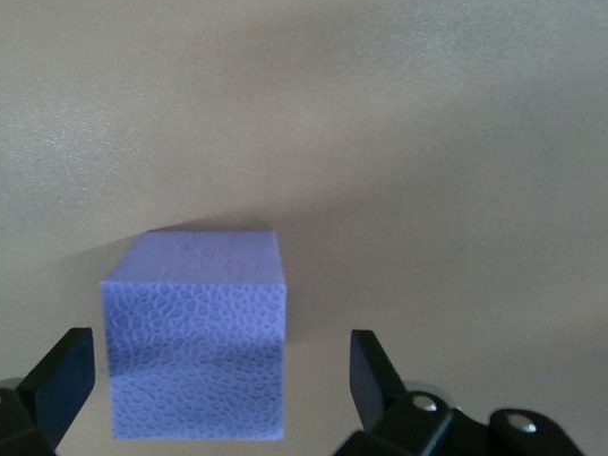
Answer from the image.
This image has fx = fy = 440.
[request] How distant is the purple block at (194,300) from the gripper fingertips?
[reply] Approx. 3.4cm.
